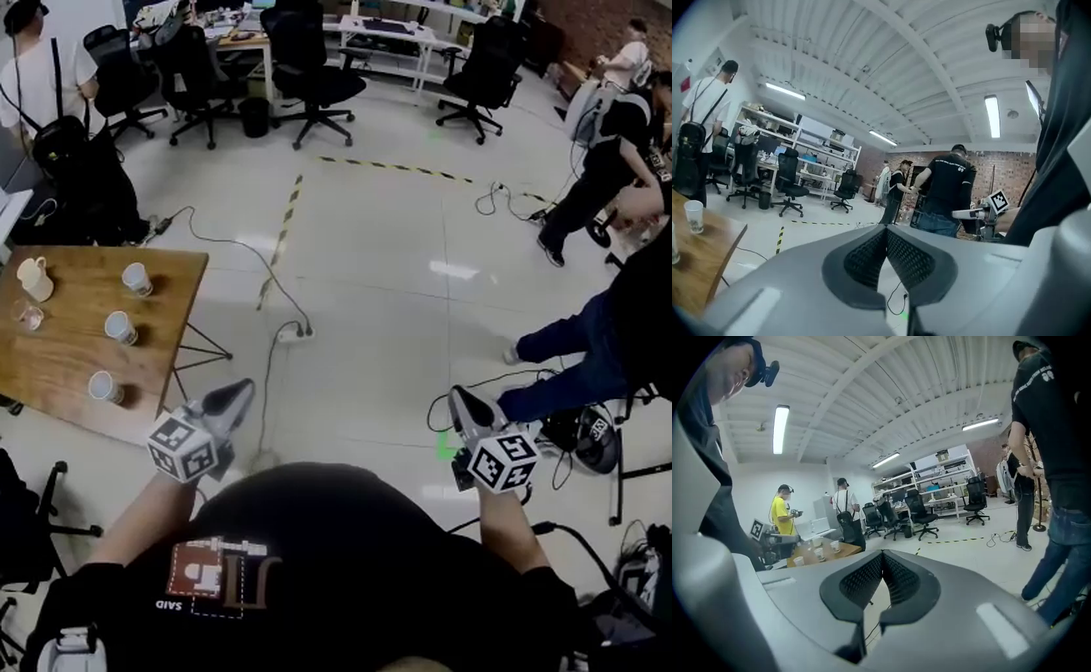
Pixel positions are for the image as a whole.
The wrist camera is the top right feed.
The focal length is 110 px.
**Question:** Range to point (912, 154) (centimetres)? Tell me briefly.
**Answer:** 408cm or so.

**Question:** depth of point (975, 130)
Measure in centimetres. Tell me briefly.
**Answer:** Depth: 224cm.

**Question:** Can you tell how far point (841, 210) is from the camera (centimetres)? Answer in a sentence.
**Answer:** That's 273cm.

